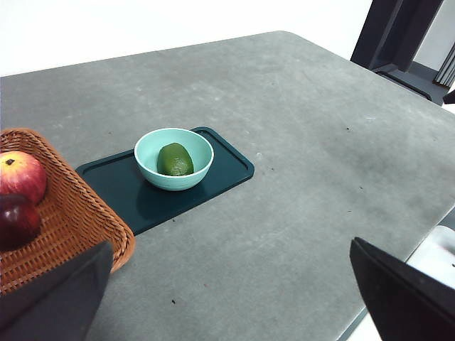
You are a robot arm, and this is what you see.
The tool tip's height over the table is 0.279 m.
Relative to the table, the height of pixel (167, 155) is 0.044 m.
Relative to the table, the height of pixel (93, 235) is 0.029 m.
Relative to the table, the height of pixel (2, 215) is 0.067 m.
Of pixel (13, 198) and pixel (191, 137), pixel (191, 137) is lower.
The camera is 0.382 m above the table.
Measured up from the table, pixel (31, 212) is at 0.055 m.
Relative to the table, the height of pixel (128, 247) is 0.062 m.
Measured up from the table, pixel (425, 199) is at 0.000 m.
